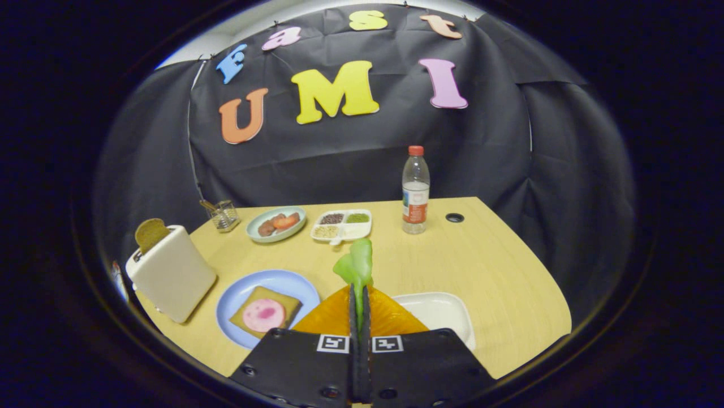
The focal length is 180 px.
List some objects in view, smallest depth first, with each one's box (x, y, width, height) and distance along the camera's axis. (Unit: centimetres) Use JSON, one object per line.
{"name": "pink ham slice", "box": [243, 299, 43, 34], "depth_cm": 19.6}
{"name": "white divided plate", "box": [393, 292, 83, 59], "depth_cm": 21.3}
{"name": "bread slice", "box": [230, 286, 72, 52], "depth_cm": 22.5}
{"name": "blue plate", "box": [217, 270, 103, 79], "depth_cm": 29.2}
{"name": "plastic bottle", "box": [402, 146, 28, 88], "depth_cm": 38.6}
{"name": "white divided plate", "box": [310, 209, 62, 32], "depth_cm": 46.8}
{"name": "white divided plate", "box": [246, 206, 61, 37], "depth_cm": 50.9}
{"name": "tomato slice", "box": [273, 216, 26, 14], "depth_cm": 51.5}

